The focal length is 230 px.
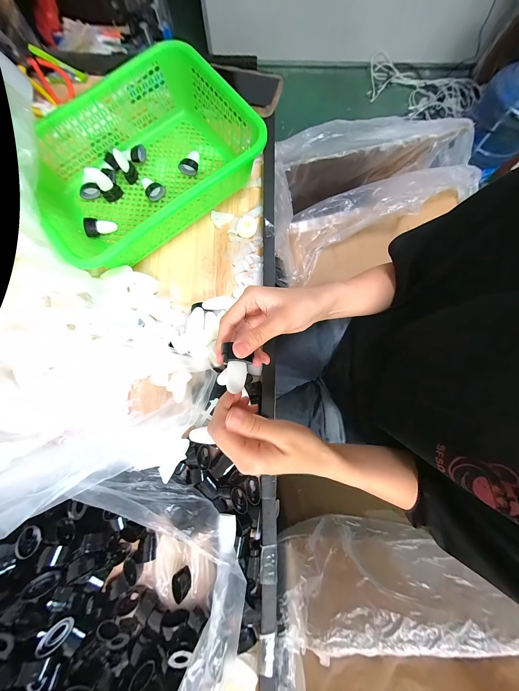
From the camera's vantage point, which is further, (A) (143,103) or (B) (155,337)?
(A) (143,103)

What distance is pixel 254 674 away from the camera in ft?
0.94

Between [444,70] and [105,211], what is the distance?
202.5 cm

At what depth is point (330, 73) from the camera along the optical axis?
129.6 centimetres

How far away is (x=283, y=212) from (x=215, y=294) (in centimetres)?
25.1

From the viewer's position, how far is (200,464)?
328 mm

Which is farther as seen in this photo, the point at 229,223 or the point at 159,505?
the point at 229,223

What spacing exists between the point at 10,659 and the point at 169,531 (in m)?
0.22

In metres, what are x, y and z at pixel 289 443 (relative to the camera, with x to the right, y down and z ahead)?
(0.027, 0.089, 0.206)

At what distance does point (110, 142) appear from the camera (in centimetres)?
42.5

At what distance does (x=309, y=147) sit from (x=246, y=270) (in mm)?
351

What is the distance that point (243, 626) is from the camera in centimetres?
29.5

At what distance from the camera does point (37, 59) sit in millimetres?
475

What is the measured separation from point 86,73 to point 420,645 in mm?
1227

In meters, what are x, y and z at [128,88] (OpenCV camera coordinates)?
(-0.228, -0.449, 0.397)

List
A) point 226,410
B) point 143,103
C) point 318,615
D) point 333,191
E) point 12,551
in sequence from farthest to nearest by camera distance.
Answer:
1. point 333,191
2. point 143,103
3. point 318,615
4. point 12,551
5. point 226,410

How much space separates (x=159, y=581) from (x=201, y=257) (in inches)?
19.26

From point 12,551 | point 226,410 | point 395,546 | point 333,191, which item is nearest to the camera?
point 226,410

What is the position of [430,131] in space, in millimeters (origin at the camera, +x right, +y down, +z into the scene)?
(407, -509, 542)

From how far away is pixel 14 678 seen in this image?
0.828 ft

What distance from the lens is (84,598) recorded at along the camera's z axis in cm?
29.3

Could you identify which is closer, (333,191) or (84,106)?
(84,106)

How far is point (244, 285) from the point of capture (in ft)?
1.27
